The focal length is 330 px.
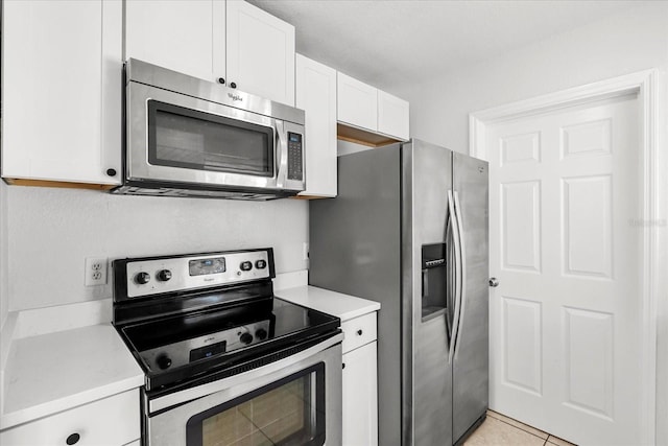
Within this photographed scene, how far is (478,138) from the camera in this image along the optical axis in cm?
244

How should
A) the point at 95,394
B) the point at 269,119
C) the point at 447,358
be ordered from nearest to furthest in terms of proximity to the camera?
the point at 95,394 → the point at 269,119 → the point at 447,358

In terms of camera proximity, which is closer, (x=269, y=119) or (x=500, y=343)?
(x=269, y=119)

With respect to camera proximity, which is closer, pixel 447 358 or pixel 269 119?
pixel 269 119

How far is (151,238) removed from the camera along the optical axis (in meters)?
1.64

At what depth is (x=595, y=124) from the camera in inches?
79.4

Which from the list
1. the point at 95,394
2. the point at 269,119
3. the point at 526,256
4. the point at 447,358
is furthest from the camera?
the point at 526,256

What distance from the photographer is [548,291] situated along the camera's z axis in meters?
2.20

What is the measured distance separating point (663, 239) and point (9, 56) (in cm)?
291

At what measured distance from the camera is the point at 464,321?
2035mm

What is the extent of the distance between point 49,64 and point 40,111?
164mm

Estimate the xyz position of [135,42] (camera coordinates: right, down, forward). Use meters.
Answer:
(-0.76, -0.69, 1.27)

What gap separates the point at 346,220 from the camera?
200cm

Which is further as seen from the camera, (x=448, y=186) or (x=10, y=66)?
(x=448, y=186)

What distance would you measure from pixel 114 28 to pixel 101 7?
0.07 metres

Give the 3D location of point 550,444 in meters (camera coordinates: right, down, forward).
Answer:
(1.35, 1.38, 2.09)

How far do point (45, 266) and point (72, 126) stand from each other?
622mm

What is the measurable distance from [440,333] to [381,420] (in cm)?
57

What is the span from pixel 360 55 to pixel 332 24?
0.43m

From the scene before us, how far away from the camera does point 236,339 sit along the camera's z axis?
1311 mm

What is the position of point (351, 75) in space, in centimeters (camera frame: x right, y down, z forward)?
(14, -119, 271)

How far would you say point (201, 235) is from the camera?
5.93ft

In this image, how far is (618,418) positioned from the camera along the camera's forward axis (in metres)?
1.95
